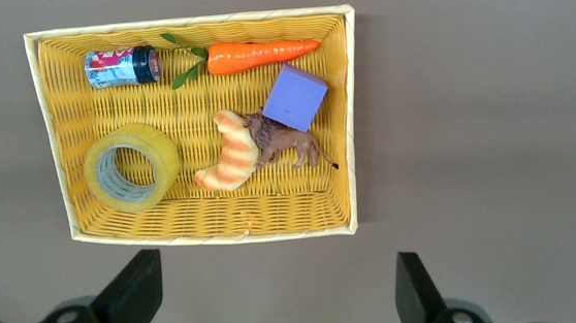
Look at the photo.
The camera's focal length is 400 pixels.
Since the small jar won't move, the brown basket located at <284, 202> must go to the left in the image to meet it.
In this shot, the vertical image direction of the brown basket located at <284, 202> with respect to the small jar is down.
